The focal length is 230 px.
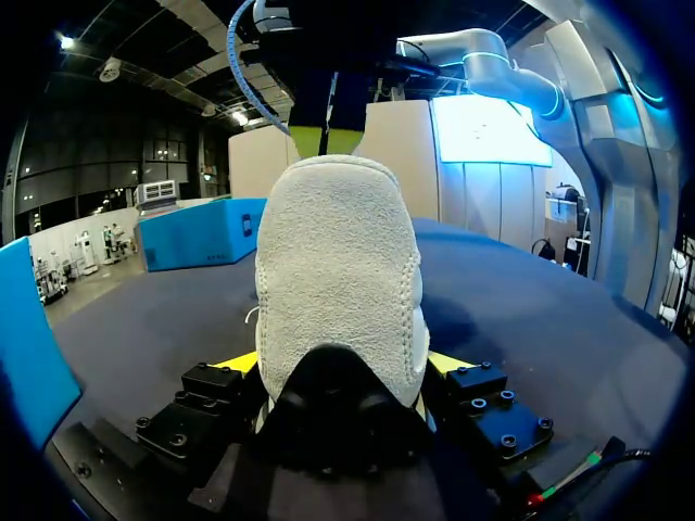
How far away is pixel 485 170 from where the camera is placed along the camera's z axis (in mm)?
1930

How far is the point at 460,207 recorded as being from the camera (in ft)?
6.852

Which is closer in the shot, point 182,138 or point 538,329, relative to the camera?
point 538,329

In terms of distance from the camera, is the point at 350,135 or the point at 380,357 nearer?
the point at 380,357

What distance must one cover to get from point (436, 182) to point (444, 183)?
0.306 feet

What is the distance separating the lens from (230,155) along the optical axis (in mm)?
2387

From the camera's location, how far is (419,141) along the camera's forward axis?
6.369 feet

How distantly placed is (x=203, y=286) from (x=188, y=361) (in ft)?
0.725

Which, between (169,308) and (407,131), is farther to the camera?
(407,131)

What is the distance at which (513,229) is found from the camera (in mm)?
2081

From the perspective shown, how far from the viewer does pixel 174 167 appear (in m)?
4.438

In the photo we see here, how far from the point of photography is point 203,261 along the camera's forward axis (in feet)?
1.487

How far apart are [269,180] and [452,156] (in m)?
1.963

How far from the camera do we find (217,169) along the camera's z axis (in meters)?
5.615

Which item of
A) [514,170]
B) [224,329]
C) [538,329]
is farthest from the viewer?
[514,170]

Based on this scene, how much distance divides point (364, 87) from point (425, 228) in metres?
0.669

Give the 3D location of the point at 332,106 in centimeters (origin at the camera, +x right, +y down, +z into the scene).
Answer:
(-0.8, -9.8, 11.6)

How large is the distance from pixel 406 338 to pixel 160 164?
21.624 feet

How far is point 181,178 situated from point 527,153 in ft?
23.068

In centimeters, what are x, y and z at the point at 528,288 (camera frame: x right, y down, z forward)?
(24.1, 2.9, 23.2)

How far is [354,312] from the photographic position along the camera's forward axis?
0.076 meters

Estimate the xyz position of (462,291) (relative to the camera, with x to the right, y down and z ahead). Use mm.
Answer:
(140, 31, 251)

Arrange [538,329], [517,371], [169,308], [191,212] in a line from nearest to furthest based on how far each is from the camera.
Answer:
[517,371] < [538,329] < [169,308] < [191,212]
